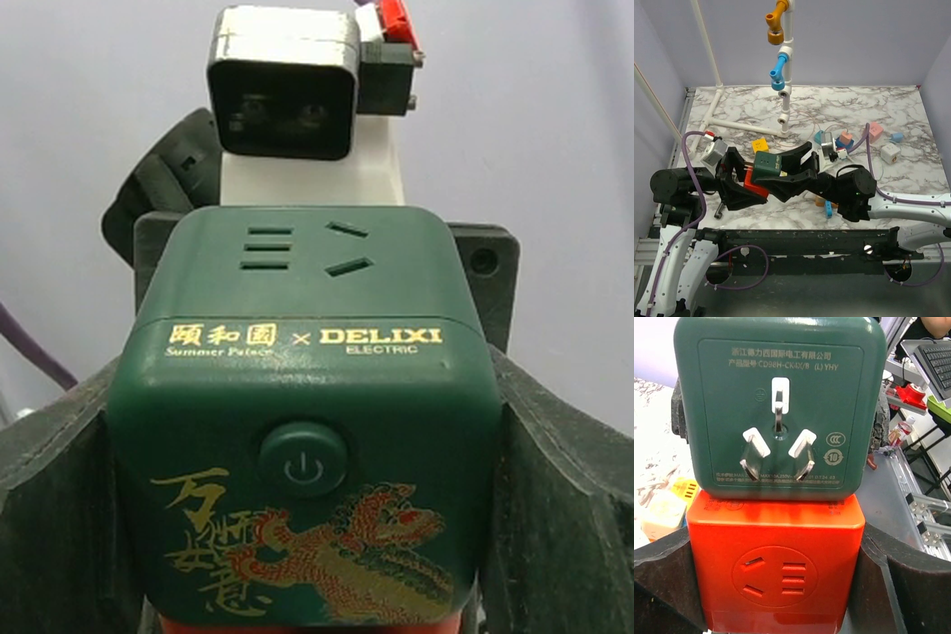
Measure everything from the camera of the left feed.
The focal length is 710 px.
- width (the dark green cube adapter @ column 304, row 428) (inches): 2.1
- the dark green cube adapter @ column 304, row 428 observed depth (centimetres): 9.5
